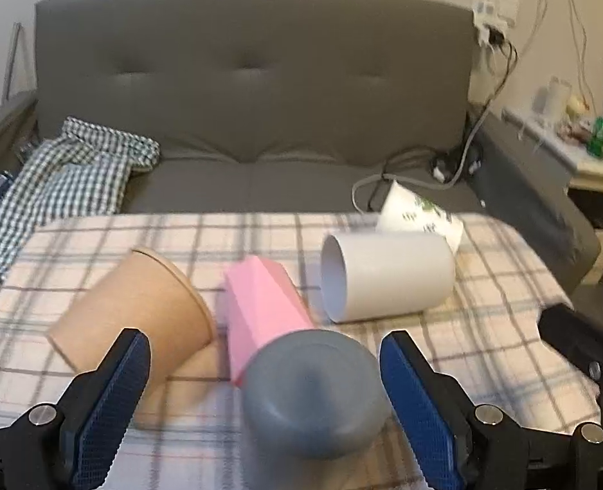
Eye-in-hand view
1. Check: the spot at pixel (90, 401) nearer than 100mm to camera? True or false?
true
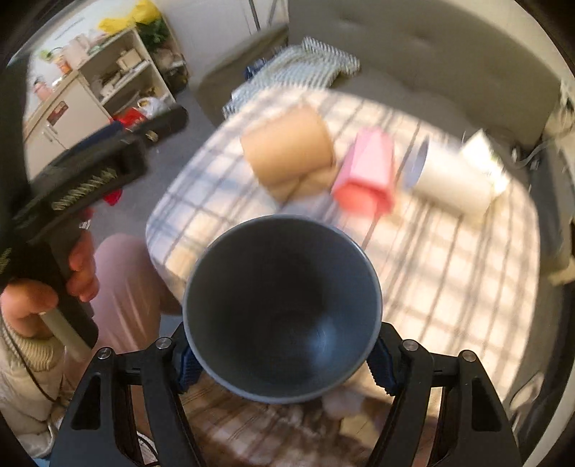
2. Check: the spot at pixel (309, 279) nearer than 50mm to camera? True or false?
false
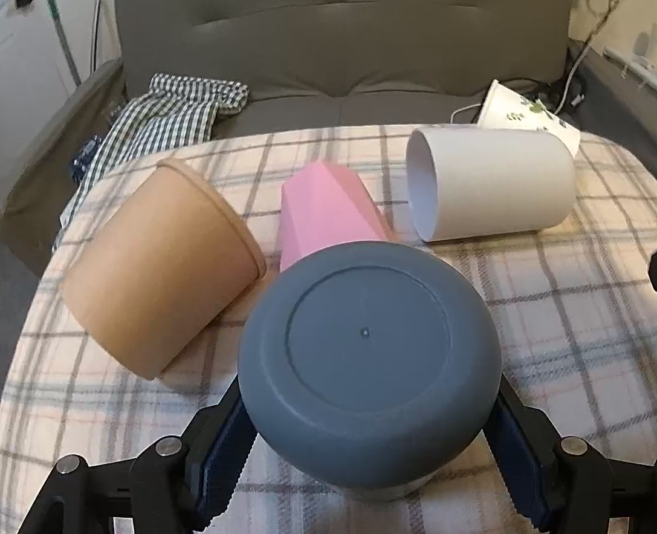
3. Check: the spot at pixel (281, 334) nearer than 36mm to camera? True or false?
false
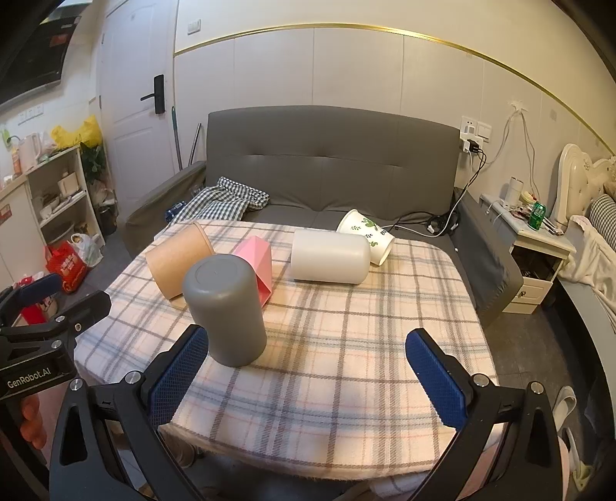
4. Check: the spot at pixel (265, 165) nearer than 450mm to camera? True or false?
false
